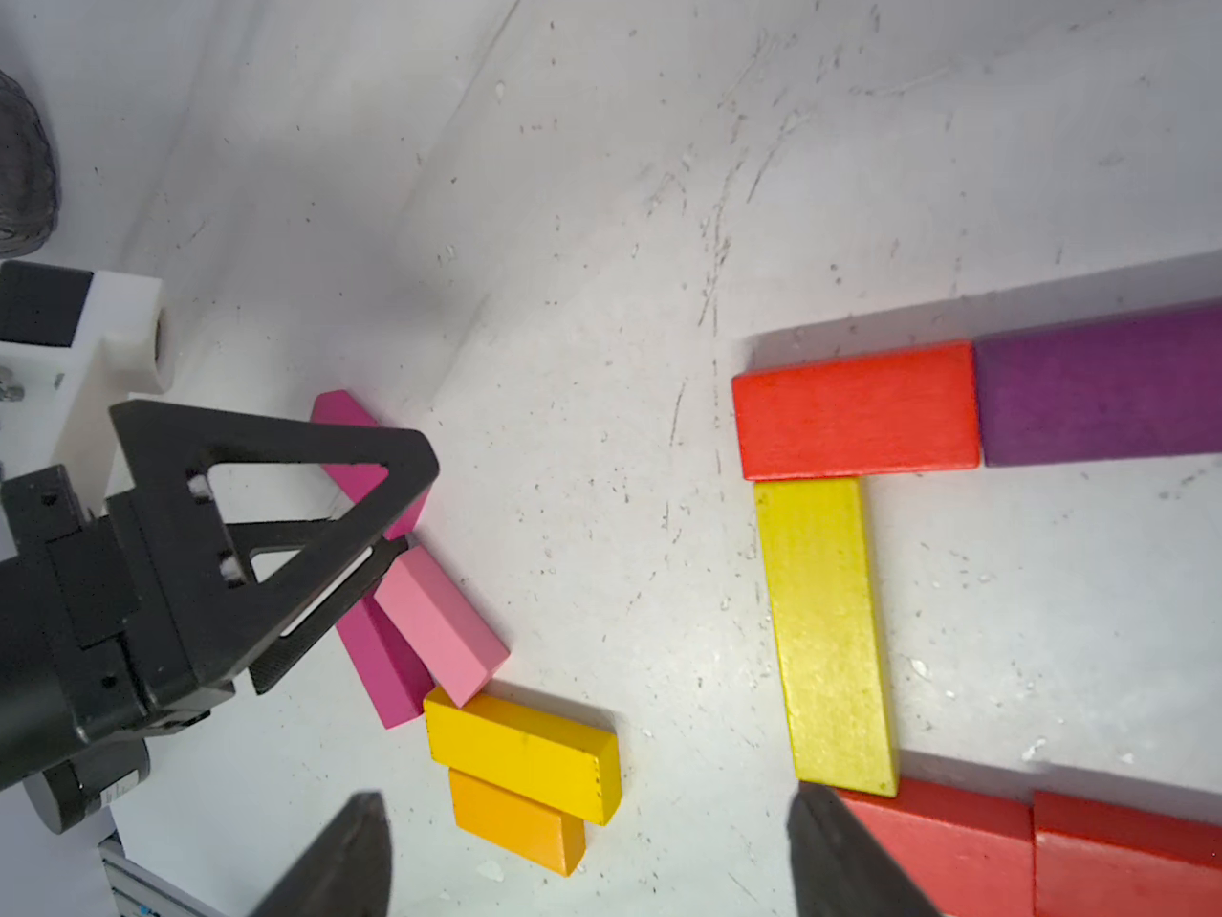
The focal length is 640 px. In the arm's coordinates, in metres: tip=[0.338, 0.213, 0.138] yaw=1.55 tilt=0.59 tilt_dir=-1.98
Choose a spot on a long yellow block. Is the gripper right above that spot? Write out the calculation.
Long yellow block: at (829, 637)
Where the gripper would land: (790, 562)
Error right in the picture ≈ 0.012 m
Error up in the picture ≈ -0.019 m
Picture right, in the arm's axes = (cos(yaw), sin(yaw)) = (cos(1.55), sin(1.55)) = (0.021, 1.000)
Picture up, in the arm's axes = (-sin(yaw), cos(yaw)) = (-1.000, 0.021)
Move = error right × picture right + error up × picture up = 0.012 × (0.021, 1.000) + (-0.019) × (-1.000, 0.021) = (0.019, 0.012) m
New position = tip + move = (0.338, 0.213) + (0.019, 0.012) = (0.357, 0.225) m
Distance to move = √(0.019² + 0.012²) = 0.022 m
Lined up (within 0.02 m)? 0.022 ≥ 0.02, so no
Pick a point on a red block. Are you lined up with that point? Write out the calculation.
Red block: at (856, 410)
Where the gripper would land: (790, 562)
Error right in the picture ≈ 0.014 m
Error up in the picture ≈ 0.042 m
Picture right, in the arm's axes = (cos(yaw), sin(yaw)) = (cos(1.55), sin(1.55)) = (0.021, 1.000)
Picture up, in the arm's axes = (-sin(yaw), cos(yaw)) = (-1.000, 0.021)
Move = error right × picture right + error up × picture up = 0.014 × (0.021, 1.000) + 0.042 × (-1.000, 0.021) = (-0.042, 0.015) m
New position = tip + move = (0.338, 0.213) + (-0.042, 0.015) = (0.296, 0.228) m
Distance to move = √((-0.042)² + 0.015²) = 0.045 m
Lined up (within 0.02 m)? 0.045 ≥ 0.02, so no
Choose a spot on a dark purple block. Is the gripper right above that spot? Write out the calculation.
Dark purple block: at (1157, 380)
Where the gripper would land: (790, 562)
Error right in the picture ≈ 0.072 m
Error up in the picture ≈ 0.055 m
Picture right, in the arm's axes = (cos(yaw), sin(yaw)) = (cos(1.55), sin(1.55)) = (0.021, 1.000)
Picture up, in the arm's axes = (-sin(yaw), cos(yaw)) = (-1.000, 0.021)
Move = error right × picture right + error up × picture up = 0.072 × (0.021, 1.000) + 0.055 × (-1.000, 0.021) = (-0.053, 0.073) m
New position = tip + move = (0.338, 0.213) + (-0.053, 0.073) = (0.285, 0.286) m
Distance to move = √((-0.053)² + 0.073²) = 0.090 m
Lined up (within 0.02 m)? 0.090 ≥ 0.02, so no
